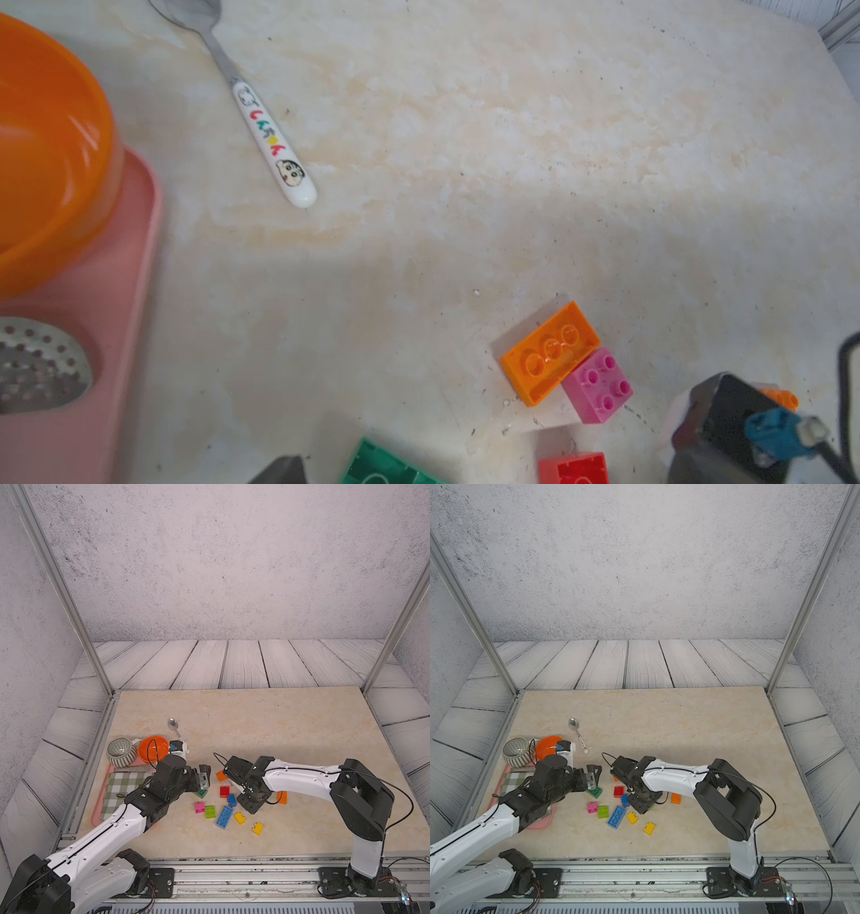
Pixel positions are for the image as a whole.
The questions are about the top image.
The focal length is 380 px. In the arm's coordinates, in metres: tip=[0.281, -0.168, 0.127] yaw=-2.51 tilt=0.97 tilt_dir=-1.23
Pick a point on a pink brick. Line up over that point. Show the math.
Pink brick: pixel (596, 385)
Where the gripper would land: (397, 458)
Gap right in the picture ≈ 0.116 m
Gap up in the picture ≈ 0.034 m
Picture right, in the arm's axes = (cos(yaw), sin(yaw)) = (cos(-2.51), sin(-2.51)) = (-0.807, -0.590)
Picture up, in the arm's axes = (-sin(yaw), cos(yaw)) = (0.590, -0.807)
Move = gap right × picture right + gap up × picture up = 0.116 × (-0.807, -0.590) + 0.034 × (0.590, -0.807) = (-0.074, -0.096) m
New position = tip + move = (0.281, -0.168) + (-0.074, -0.096) = (0.207, -0.264) m
Distance to move = √((-0.074)² + (-0.096)²) = 0.121 m
Lined up before moving (within 0.02 m)? 0.121 ≥ 0.02, so no
